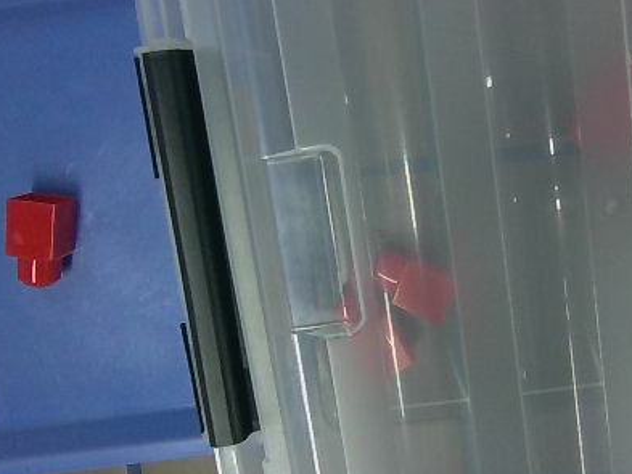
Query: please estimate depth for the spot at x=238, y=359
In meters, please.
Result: 0.342 meters.
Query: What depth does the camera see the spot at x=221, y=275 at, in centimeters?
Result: 33.5 centimeters.
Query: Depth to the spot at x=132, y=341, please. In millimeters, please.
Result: 529 millimeters.
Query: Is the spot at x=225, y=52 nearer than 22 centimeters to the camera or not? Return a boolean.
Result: False
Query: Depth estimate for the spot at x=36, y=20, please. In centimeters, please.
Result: 49.8 centimeters.
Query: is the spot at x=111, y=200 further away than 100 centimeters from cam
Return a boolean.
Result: False
